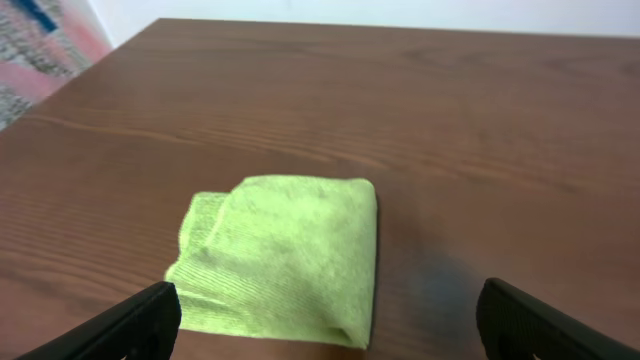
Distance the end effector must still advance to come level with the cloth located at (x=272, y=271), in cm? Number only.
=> 10.3
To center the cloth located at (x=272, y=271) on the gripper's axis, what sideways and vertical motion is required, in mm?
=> left 34 and down 83
